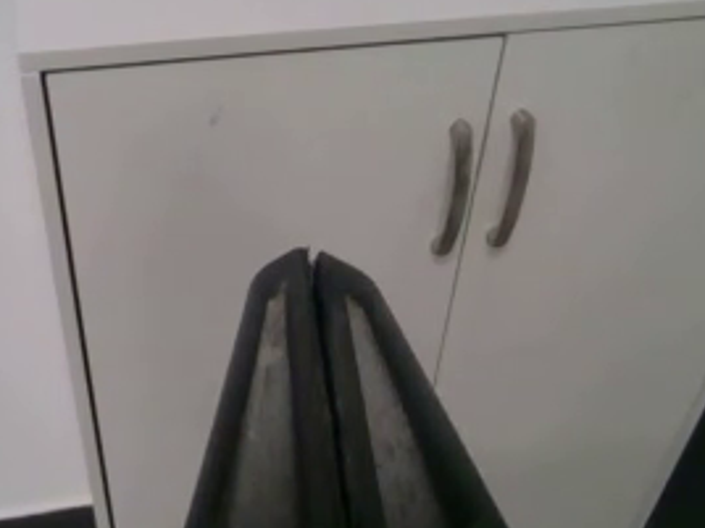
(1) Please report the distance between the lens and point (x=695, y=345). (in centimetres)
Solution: about 67.9 centimetres
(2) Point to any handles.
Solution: (x=461, y=182)
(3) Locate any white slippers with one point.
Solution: white slippers not found
